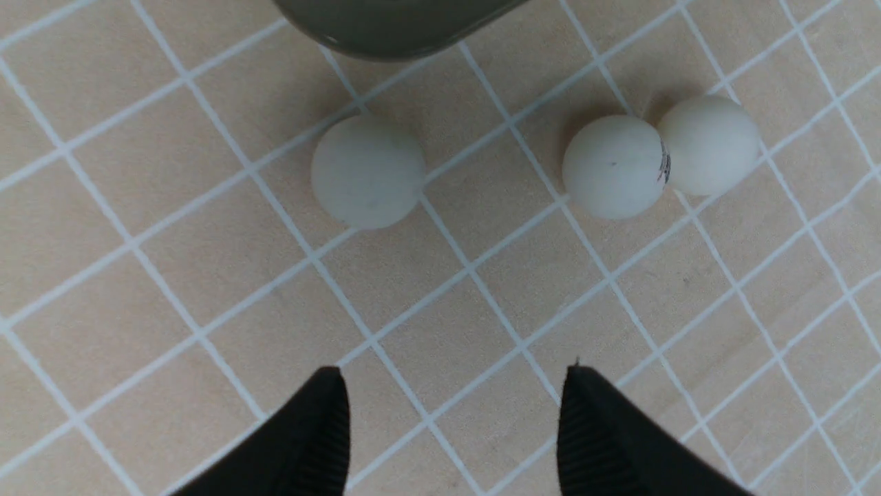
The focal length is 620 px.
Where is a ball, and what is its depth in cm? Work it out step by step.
Pixel: (368, 159)
Opposite edges: (313, 154), (421, 190)
Apparent span = sqrt((421 - 313)^2 + (190 - 154)^2) = 114 px
Physical span: about 3.8 cm
Depth = focal length * physical span / apparent span = 620 * 3.8 / 114 = 20.7 cm
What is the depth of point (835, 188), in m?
0.29
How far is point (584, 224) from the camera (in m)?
0.26
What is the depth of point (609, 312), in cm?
26.3
